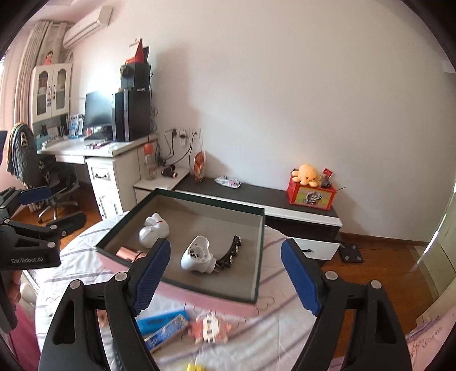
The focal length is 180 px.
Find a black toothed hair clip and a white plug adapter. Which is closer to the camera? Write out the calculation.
Black toothed hair clip: at (229, 253), depth: about 32.5 cm
White plug adapter: at (196, 253), depth: about 28.7 cm
Depths: 28.7 < 32.5
Closer to the camera: white plug adapter
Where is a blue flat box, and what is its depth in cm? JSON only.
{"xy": [162, 323], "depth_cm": 19.1}
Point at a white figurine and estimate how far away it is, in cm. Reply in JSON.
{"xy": [154, 229], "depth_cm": 32.8}
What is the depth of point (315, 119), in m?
1.072
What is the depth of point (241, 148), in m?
1.289
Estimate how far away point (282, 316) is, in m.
0.222
